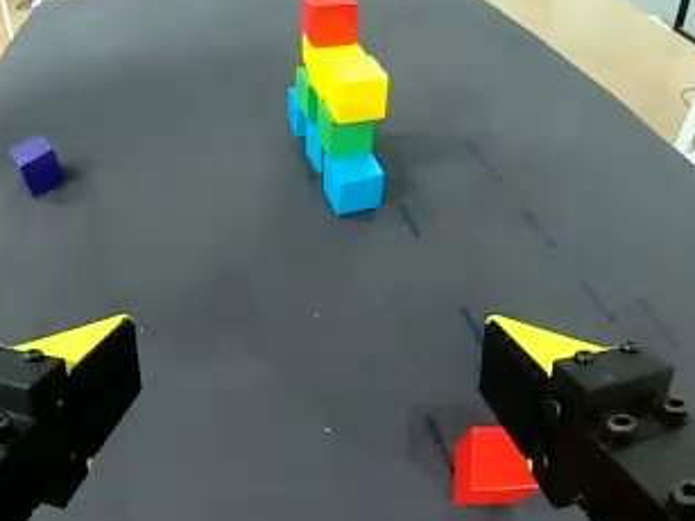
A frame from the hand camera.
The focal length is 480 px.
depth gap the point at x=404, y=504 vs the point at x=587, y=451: 12.9 cm
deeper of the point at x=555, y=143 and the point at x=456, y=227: The point at x=555, y=143
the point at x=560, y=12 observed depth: 262.6 cm
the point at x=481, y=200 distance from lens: 32.5 cm
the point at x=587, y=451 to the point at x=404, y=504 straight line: 15.2 cm
